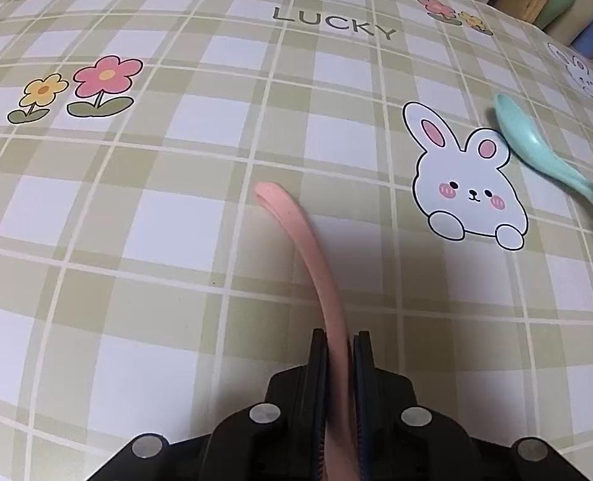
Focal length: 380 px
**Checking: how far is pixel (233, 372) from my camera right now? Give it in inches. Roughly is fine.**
5 inches

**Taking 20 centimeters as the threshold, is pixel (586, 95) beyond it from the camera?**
yep

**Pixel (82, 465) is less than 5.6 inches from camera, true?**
yep

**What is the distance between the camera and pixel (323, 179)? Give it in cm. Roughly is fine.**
17 centimeters

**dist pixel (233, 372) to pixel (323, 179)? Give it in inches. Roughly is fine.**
4 inches

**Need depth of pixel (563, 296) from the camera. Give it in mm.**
159 millimeters

